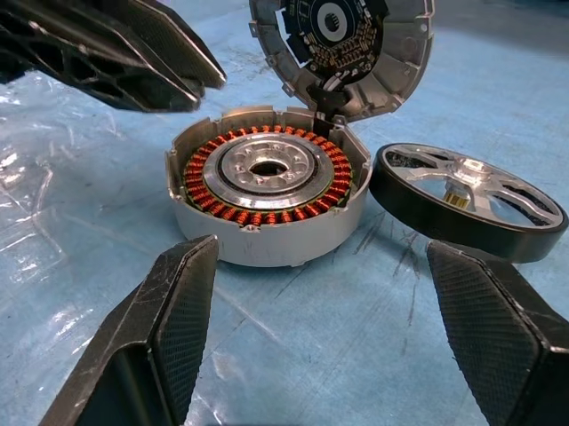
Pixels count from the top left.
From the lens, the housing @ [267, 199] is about 149 millimeters away.
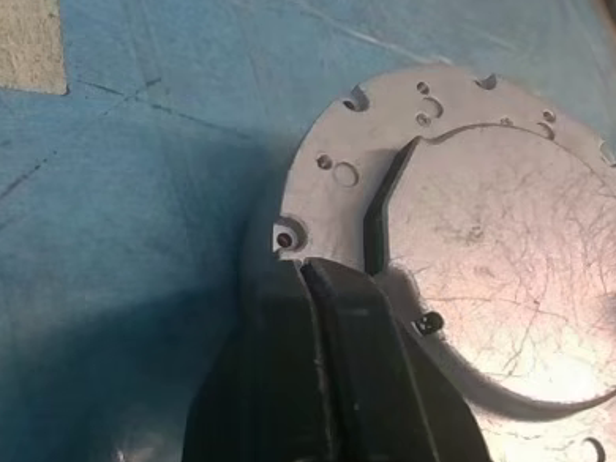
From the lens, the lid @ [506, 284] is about 123 millimeters away.
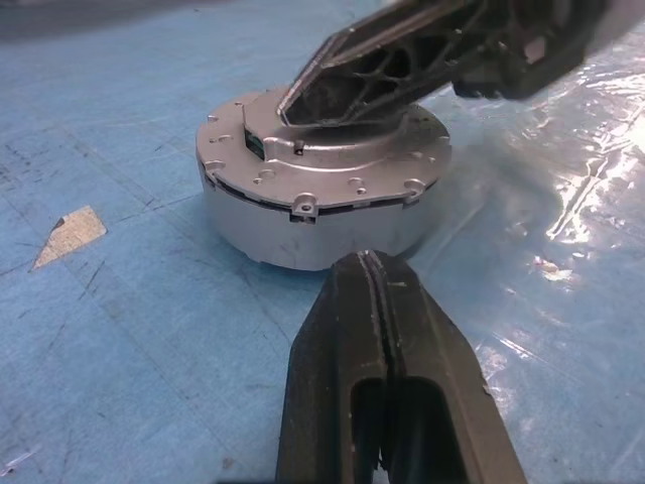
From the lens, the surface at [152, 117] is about 243 millimeters away.
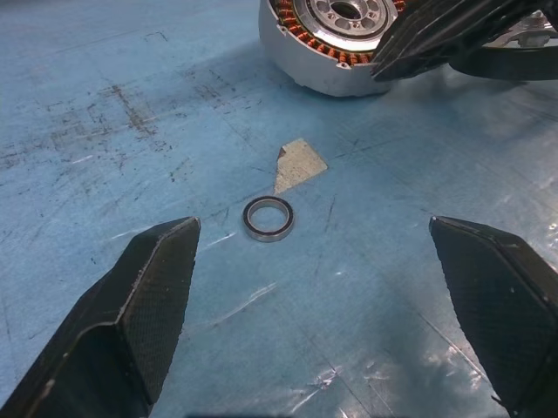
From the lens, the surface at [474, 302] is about 81 millimeters away.
